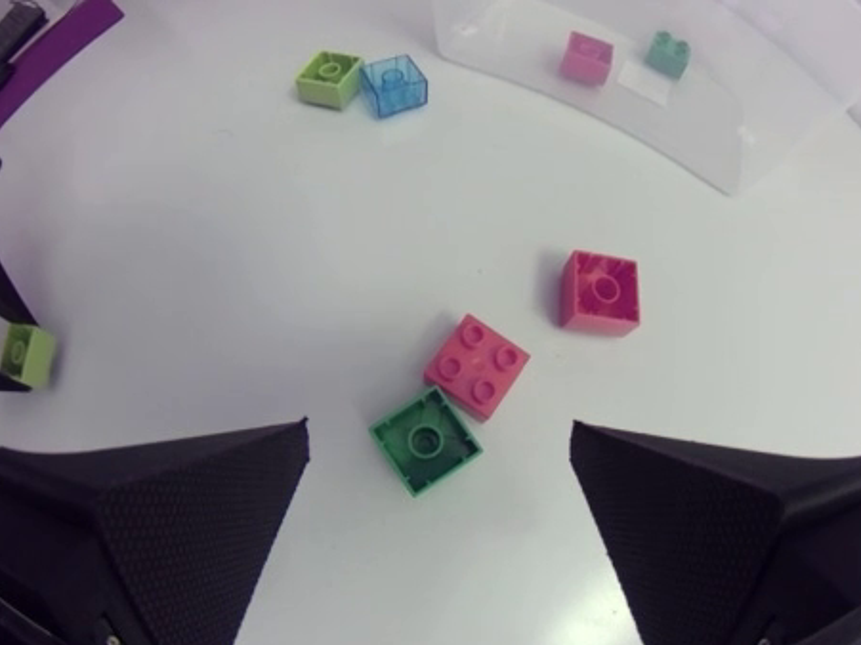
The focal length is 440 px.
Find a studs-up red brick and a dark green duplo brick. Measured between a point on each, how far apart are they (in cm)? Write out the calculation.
Studs-up red brick: pixel (476, 365), depth ~ 17.3 cm
Dark green duplo brick: pixel (420, 436), depth ~ 16.6 cm
Difference in the image plane ~ 3.5 cm
Depth difference = 17.3 - 16.6 = 0.7 cm
Straight-line distance = sqrt(difference in the image plane**2 + depth difference**2) = sqrt(3.5**2 + 0.7**2) = 3.6 cm
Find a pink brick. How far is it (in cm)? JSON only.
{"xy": [587, 54], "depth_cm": 20.3}
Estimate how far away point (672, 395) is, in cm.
18.9
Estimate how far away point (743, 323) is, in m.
0.20
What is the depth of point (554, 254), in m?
0.21
